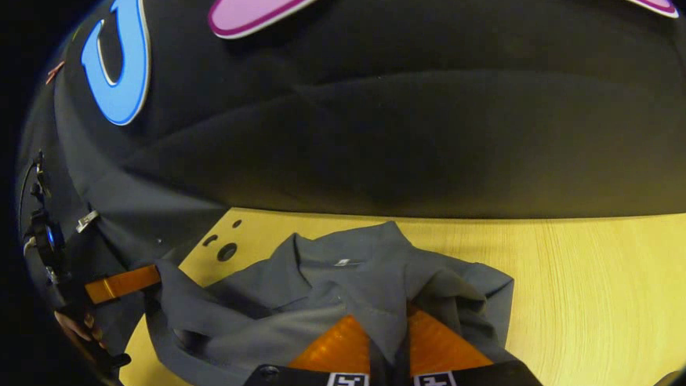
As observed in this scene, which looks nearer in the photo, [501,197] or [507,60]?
[507,60]

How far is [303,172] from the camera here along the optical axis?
316 mm

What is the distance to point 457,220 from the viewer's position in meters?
0.32

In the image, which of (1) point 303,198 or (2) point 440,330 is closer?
(2) point 440,330

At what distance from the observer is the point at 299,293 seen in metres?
0.30

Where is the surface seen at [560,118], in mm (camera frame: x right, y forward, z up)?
(164, 133, 69)

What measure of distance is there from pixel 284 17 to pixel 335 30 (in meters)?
0.04

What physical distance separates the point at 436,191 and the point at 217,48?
0.936 feet

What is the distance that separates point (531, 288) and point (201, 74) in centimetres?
43.3

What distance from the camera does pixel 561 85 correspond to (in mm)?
111

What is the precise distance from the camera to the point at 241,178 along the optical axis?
38.5 centimetres

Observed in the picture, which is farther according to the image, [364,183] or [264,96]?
[364,183]

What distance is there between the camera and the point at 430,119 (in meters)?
0.19

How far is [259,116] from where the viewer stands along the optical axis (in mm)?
241

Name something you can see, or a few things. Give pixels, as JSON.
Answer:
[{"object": "table", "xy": [589, 299]}, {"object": "garment", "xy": [322, 299]}]

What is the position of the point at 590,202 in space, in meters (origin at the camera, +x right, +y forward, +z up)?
(0.293, 0.192, -0.013)

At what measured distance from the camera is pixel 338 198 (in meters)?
0.36

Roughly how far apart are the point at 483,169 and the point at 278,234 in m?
0.38
